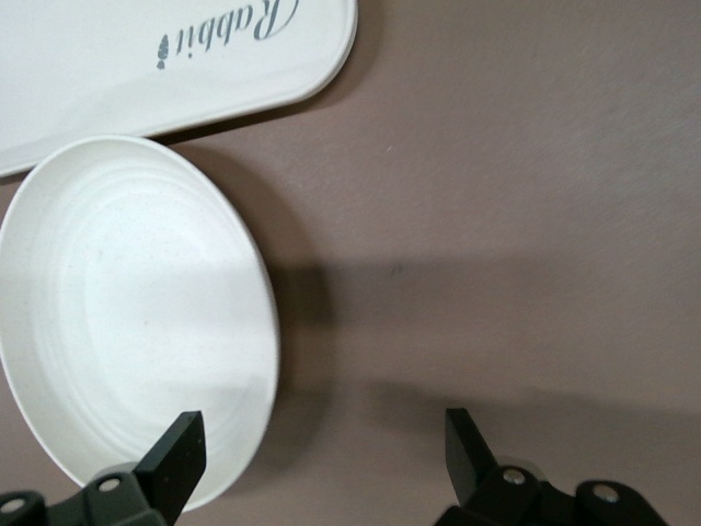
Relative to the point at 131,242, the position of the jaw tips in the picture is lower.
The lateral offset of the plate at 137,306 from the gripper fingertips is 11 centimetres left.
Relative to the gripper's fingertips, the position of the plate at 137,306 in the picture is higher.
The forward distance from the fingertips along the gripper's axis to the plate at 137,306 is 9 centimetres.
